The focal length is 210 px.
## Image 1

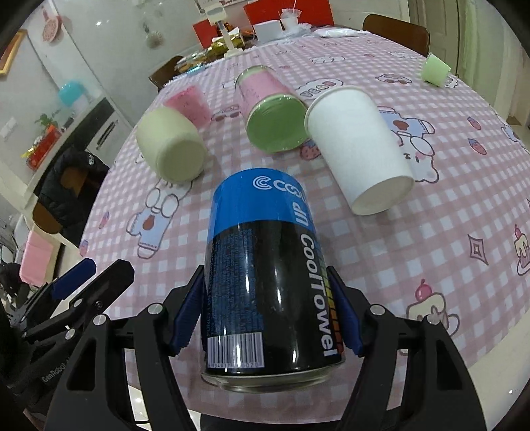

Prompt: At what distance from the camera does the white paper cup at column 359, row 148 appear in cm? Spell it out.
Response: Twelve centimetres

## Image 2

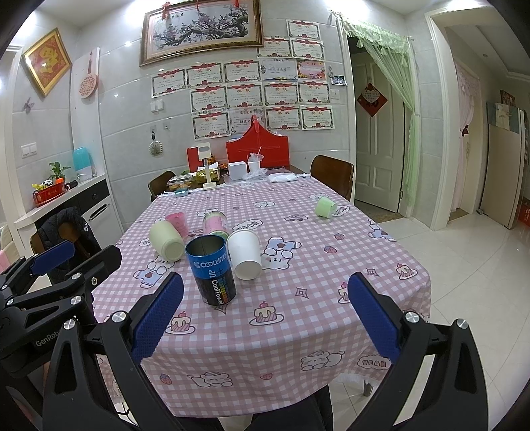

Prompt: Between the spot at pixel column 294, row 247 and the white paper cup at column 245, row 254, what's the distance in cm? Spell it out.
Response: Fifteen centimetres

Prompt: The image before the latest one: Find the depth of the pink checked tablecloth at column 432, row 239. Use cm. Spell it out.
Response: Twelve centimetres

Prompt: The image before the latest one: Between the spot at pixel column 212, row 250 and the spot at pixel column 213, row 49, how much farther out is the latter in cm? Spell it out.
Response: Fifty-four centimetres

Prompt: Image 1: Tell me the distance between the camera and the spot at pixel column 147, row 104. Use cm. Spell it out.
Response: One hundred twelve centimetres

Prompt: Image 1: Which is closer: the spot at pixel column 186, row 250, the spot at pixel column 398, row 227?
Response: The spot at pixel column 398, row 227

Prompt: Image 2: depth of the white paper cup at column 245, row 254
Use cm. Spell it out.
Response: Thirty-eight centimetres

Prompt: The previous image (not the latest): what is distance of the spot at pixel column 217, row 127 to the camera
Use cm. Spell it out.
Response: Twenty-nine centimetres

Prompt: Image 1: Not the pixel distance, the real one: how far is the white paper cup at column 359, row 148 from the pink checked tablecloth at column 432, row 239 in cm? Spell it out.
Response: Nine centimetres

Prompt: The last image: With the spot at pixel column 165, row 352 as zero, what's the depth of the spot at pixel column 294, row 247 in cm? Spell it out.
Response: Twenty-four centimetres

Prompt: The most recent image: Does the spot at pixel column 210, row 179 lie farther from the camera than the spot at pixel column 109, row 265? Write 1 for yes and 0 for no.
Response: 1

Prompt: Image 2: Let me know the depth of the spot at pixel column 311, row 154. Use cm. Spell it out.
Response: One hundred sixty centimetres

